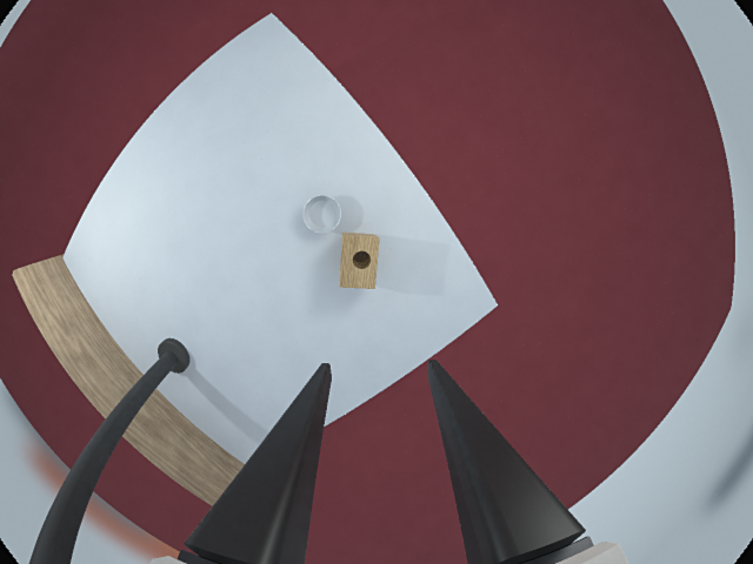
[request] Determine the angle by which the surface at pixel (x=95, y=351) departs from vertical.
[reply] ~0 deg.
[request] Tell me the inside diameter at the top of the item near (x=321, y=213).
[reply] ~3 inches.
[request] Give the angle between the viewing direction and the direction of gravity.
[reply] ~16 deg.
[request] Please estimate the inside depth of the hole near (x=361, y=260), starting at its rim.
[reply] ~2 inches.
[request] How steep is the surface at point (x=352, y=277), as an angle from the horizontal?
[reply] ~0 deg.
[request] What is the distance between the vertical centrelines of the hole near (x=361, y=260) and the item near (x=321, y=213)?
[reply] ~4 inches.
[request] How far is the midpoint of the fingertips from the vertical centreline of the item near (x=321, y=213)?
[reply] ~4 inches.
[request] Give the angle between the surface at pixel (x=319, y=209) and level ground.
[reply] ~1 deg.
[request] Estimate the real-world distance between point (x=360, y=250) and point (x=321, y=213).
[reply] ~5 inches.
